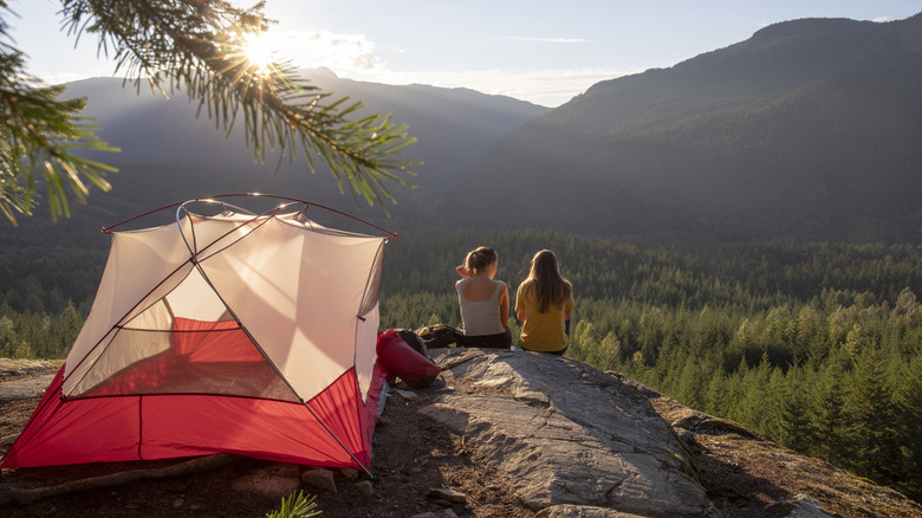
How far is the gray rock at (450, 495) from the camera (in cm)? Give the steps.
Edges: (429, 491), (467, 498)
Physical span ≈ 31.1 cm
Span in pixels = sqrt((467 - 429)^2 + (498 - 491)^2) = 39 px
Focal length ≈ 550 px
Depth = focal length * physical span / span in pixels = 550 * 31.1 / 39 = 438.6 cm
